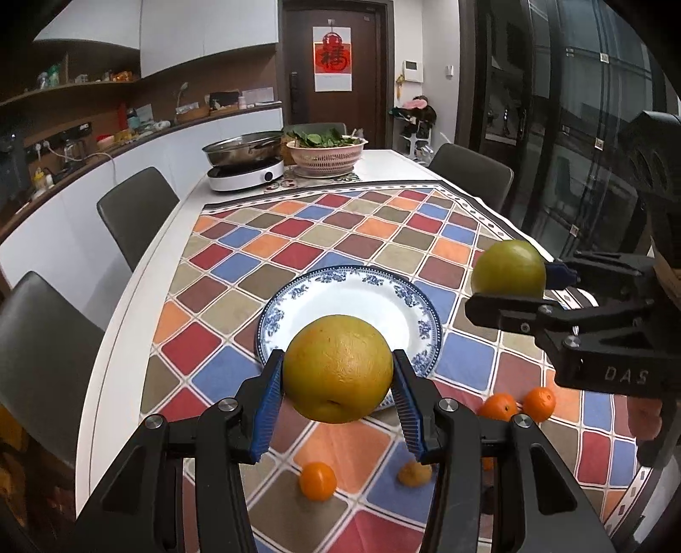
[INFO] range to the point at (381, 437) (m): 0.215
[INFO] distance camera to the point at (320, 255) (m): 0.435
[INFO] the point at (148, 239) distance from viewpoint (m): 0.655
[INFO] Euclidean distance the point at (511, 102) to the point at (395, 449) (m): 3.022
[INFO] the point at (413, 420) camera range (m): 0.076
[INFO] the point at (395, 449) camera depth (m): 0.205
